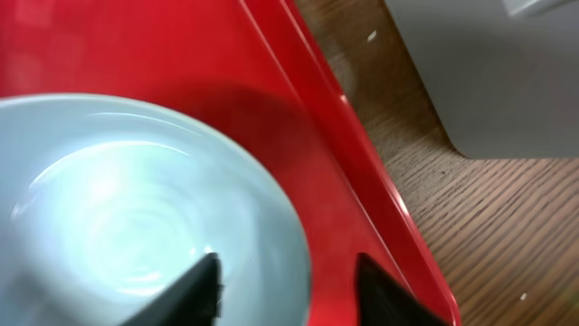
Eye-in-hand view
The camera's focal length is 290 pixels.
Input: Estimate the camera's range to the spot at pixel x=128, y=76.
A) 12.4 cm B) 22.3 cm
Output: A
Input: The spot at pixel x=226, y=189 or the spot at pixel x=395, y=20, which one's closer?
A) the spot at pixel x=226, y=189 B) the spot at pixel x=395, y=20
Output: A
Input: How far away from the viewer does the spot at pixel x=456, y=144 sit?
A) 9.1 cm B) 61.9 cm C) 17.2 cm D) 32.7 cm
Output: C
